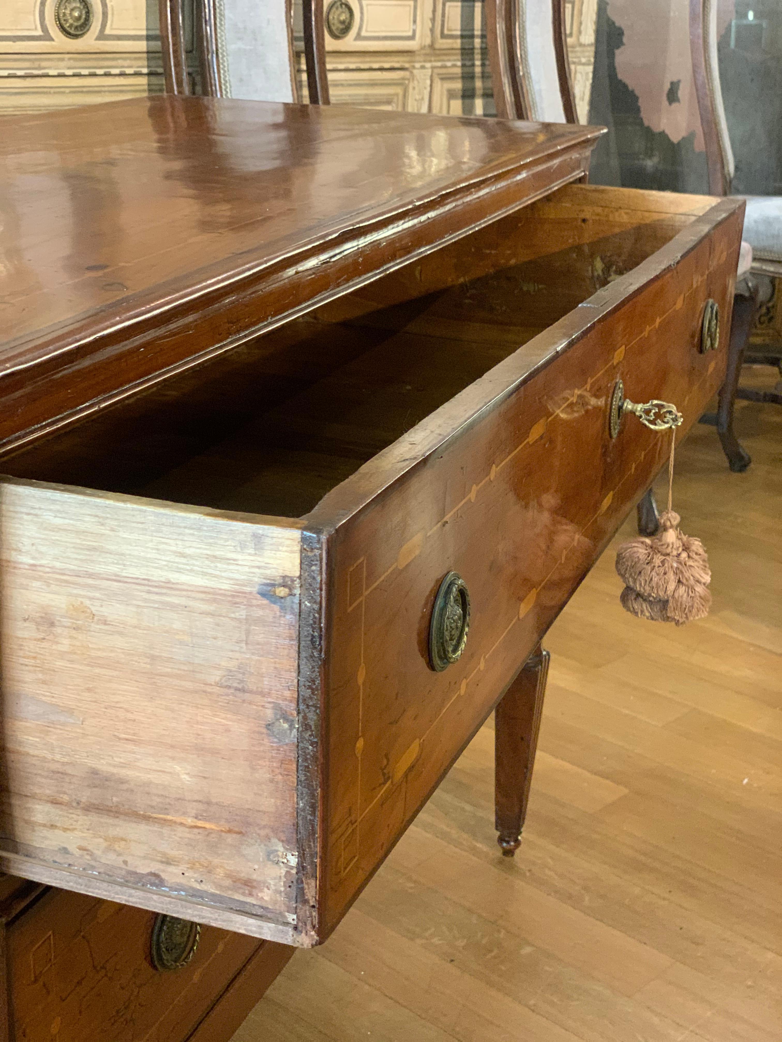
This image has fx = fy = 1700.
farther from viewpoint the brass escutcheon at (448, 622) vs the pink tassel at (664, 570):
The pink tassel.
the pink tassel at (664, 570) measured length:
0.15 m.
the tapered wooden leg at (517, 749)–the pink tassel at (664, 570) distance:
0.32 m.
object width the pink tassel at (664, 570):
0.08 m.
depth of the tapered wooden leg at (517, 749):
1.62 m.
larger_object the brass escutcheon at (448, 622) vs the tapered wooden leg at (517, 749):
The tapered wooden leg.
